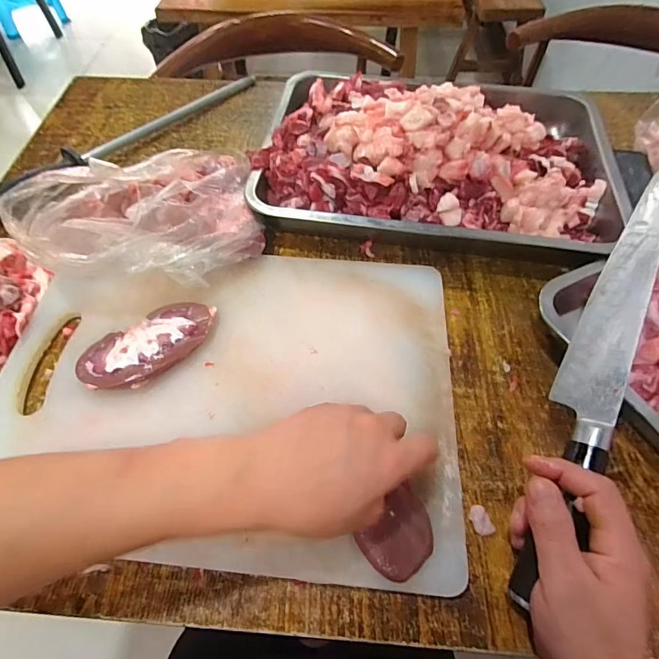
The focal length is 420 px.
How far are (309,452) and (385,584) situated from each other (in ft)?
0.397

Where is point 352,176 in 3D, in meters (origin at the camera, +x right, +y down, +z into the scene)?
(0.022, -0.156, 0.435)

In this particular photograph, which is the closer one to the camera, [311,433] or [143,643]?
[311,433]

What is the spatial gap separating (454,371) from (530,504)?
0.472 ft

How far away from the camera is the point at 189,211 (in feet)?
1.339

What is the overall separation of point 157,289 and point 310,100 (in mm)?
284

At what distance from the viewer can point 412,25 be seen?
1.569 m

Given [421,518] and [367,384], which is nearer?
[421,518]

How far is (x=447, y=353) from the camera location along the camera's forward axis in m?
0.377

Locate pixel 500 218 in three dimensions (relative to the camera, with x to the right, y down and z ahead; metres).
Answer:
(0.179, -0.116, 0.455)

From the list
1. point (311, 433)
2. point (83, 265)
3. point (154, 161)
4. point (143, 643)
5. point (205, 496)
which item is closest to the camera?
point (205, 496)

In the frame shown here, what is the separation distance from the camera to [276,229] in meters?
0.466

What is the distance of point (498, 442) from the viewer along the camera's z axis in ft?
1.136

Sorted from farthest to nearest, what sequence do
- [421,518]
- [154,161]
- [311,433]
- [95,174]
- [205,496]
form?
[154,161]
[95,174]
[421,518]
[311,433]
[205,496]

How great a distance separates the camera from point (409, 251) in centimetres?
46.2

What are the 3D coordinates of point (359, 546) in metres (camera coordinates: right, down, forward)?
(0.020, 0.150, 0.283)

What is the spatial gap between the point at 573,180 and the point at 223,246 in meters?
0.401

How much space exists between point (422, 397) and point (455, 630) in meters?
0.162

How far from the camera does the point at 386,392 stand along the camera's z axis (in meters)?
0.354

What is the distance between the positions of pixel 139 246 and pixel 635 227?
15.44 inches

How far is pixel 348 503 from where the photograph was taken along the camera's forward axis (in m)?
0.223

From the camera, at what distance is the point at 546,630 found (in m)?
0.231

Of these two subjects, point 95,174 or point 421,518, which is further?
point 95,174
